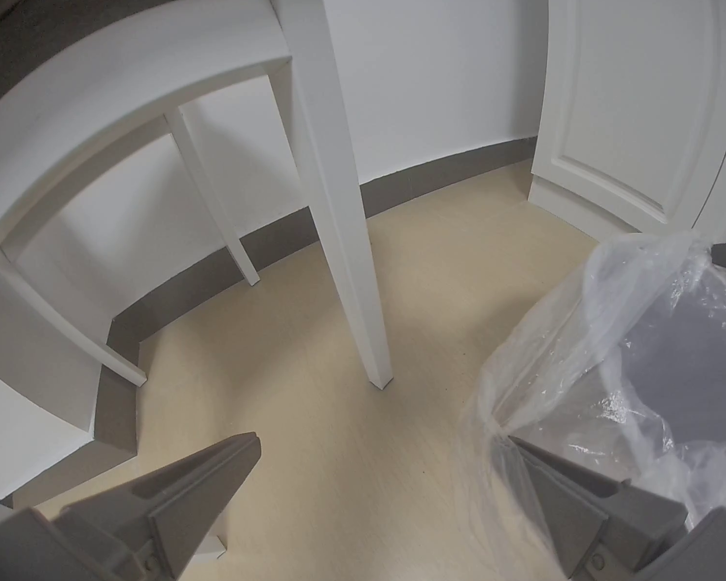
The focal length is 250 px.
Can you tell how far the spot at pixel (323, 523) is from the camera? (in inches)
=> The depth is 8.6 inches.
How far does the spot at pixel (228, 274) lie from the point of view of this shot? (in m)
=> Roughly 0.534 meters.
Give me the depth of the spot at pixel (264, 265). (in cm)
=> Looks like 57.4 centimeters.
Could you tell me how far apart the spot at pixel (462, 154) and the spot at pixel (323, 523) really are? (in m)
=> About 0.891 meters.
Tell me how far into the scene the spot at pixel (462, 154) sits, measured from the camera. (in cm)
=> Its depth is about 67.8 centimeters.
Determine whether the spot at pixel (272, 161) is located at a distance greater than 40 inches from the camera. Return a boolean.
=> false
